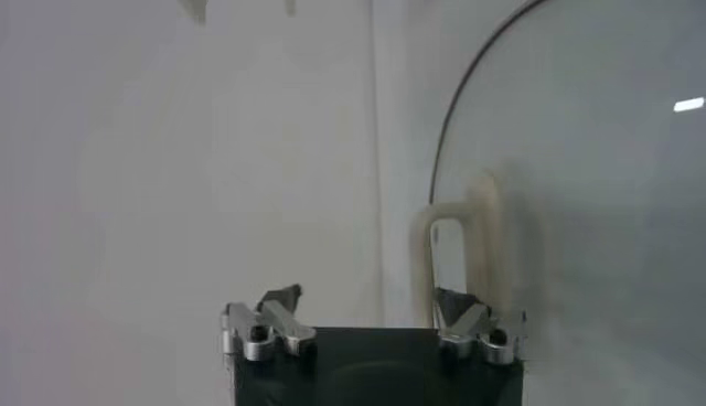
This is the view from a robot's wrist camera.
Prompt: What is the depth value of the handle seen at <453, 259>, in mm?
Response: 302 millimetres.

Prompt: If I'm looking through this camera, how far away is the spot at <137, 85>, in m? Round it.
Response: 0.50 metres.

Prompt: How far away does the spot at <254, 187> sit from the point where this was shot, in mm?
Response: 529 millimetres.

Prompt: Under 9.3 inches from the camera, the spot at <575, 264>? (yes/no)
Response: Yes.

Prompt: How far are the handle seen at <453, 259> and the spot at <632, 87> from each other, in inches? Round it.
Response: 7 inches.

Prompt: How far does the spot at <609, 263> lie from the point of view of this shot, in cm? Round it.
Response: 16 centimetres.

